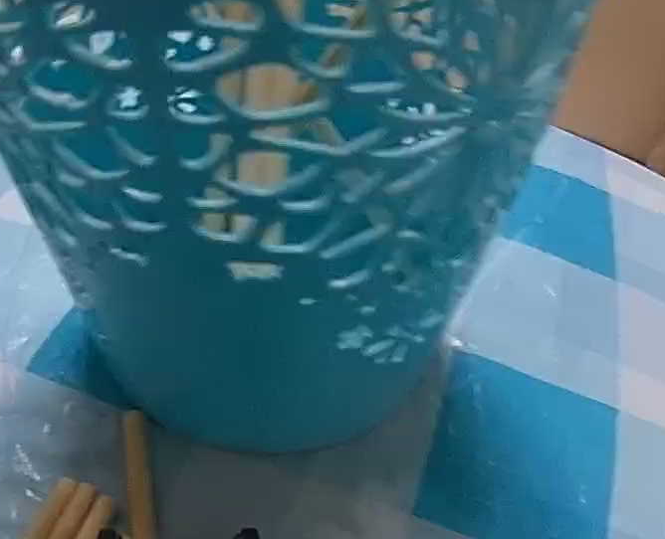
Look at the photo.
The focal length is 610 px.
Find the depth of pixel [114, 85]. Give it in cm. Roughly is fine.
around 7cm
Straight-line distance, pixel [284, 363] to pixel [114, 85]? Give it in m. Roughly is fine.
around 0.07m
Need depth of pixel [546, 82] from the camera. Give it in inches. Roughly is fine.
around 3in
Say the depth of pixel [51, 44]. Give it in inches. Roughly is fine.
around 3in
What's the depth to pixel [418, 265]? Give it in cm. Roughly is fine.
around 11cm
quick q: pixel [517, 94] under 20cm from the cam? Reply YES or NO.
YES
